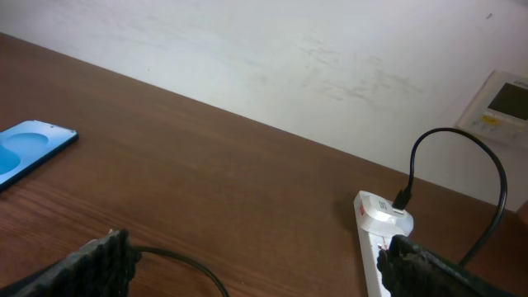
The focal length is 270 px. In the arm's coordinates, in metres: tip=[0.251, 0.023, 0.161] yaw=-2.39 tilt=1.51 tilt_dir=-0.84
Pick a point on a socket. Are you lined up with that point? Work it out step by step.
Socket: pixel (375, 239)
Going straight down, the gripper lands: below the image
Gap right in the image ≈ 0.196 m
Gap up in the image ≈ 0.184 m
Image right, in the arm's axes = (cos(yaw), sin(yaw)) = (cos(-2.39), sin(-2.39)) = (-0.731, -0.683)
Image up, in the arm's axes = (-sin(yaw), cos(yaw)) = (0.683, -0.731)
Move = gap right × image right + gap up × image up = 0.196 × (-0.731, -0.683) + 0.184 × (0.683, -0.731) = (-0.018, -0.268) m
Target = tip + move = (0.251, 0.023) + (-0.018, -0.268) = (0.233, -0.245) m
Length of the move = √((-0.018)² + (-0.268)²) = 0.269 m
Lined up (within 0.02 m)? 0.269 ≥ 0.02, so no
